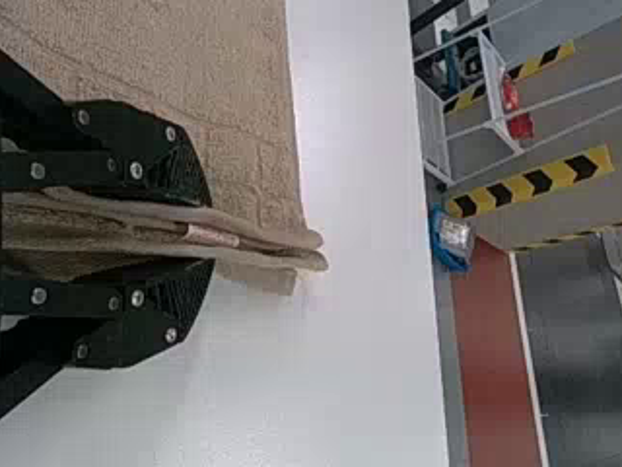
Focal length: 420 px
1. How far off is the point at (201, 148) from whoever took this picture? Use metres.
0.217 m
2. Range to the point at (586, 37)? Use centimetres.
185.8 cm
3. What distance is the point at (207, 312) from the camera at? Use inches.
7.9 in
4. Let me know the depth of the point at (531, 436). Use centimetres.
230.4 cm
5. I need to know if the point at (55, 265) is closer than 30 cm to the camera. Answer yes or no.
yes
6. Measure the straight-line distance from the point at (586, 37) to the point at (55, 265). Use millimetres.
2388 mm
